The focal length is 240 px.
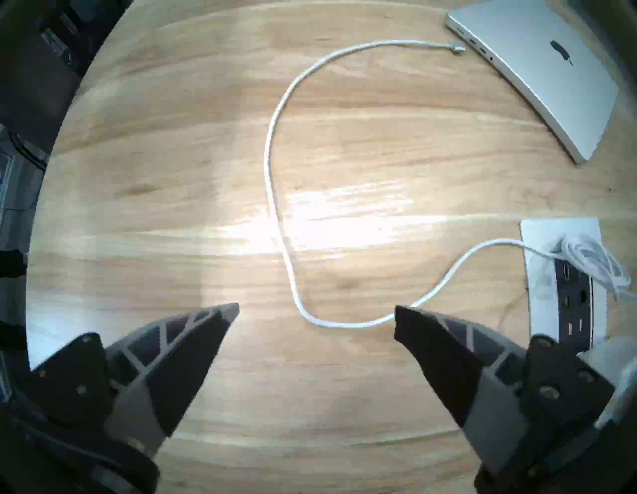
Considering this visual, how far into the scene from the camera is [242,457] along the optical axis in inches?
6.28

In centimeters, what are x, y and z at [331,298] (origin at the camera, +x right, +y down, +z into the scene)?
(1.2, 4.2, 17.9)

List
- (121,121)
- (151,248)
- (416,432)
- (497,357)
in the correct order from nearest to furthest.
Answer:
(497,357), (416,432), (151,248), (121,121)

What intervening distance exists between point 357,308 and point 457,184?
13.1 cm

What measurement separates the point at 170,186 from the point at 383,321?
205 millimetres

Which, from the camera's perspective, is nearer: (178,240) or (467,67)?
(178,240)

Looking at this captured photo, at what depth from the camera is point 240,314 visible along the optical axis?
7.02 inches

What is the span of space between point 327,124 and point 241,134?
0.246ft

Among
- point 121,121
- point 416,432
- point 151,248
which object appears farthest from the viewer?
point 121,121

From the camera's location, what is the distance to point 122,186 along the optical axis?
19.9 centimetres

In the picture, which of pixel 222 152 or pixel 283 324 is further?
pixel 222 152

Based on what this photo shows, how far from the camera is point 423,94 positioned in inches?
8.17

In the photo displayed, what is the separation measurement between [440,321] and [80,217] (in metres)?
0.296

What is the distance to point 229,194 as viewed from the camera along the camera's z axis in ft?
0.638

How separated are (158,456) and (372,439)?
0.179m

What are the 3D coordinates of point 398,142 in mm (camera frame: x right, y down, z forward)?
(71, -84, 199)

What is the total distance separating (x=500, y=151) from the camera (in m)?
0.197

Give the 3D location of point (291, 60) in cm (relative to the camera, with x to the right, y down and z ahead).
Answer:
(-2.3, -17.6, 21.7)

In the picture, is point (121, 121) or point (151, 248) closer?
point (151, 248)

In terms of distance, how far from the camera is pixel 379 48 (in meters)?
0.218

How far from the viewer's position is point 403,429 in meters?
0.161

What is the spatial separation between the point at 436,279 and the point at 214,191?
19.0 centimetres

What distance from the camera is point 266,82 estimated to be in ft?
0.698
